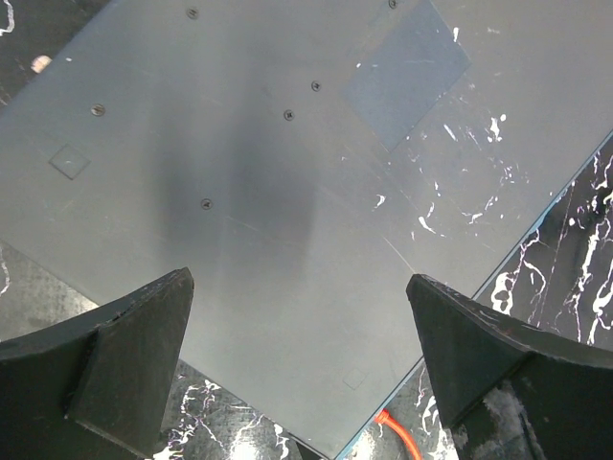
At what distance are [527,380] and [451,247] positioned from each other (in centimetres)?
19.4

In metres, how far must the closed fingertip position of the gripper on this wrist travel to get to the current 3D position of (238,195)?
0.084

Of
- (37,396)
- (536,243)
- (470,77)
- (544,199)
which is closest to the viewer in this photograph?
(37,396)

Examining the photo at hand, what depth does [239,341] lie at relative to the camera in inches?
8.93

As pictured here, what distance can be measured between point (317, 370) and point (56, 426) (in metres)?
0.194

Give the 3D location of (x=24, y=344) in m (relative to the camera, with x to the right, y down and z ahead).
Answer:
(-0.055, 0.022, 0.072)

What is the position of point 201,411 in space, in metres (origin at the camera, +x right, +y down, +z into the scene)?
(-0.078, 0.131, 0.273)

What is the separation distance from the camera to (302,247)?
22.8cm

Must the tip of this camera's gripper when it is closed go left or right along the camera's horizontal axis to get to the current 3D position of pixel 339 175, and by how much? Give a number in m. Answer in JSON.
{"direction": "right", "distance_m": 0.021}

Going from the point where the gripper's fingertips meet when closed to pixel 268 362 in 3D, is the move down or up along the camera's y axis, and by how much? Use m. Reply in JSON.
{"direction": "down", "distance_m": 0.062}

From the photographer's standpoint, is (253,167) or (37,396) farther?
(253,167)

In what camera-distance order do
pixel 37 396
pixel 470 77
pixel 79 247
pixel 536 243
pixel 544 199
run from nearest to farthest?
pixel 37 396
pixel 79 247
pixel 470 77
pixel 544 199
pixel 536 243

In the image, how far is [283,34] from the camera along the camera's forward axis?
8.05 inches

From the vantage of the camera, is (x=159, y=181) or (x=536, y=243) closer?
(x=159, y=181)

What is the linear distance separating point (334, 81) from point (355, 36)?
29mm

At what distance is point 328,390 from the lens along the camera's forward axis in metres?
0.250

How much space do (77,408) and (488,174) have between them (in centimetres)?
26.2

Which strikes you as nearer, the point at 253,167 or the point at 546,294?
the point at 253,167

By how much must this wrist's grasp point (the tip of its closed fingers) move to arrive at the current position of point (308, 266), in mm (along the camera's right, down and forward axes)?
(3, 1, 82)

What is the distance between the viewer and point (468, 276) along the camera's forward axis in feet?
0.876

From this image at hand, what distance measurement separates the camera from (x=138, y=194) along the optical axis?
0.198m

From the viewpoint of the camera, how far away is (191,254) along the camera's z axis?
21.0cm

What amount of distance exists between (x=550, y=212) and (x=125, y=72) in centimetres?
35.0

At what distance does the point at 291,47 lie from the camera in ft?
0.678

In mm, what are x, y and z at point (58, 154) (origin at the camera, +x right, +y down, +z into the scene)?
(-125, -40, 185)

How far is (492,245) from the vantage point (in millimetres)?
268

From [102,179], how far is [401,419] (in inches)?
11.87
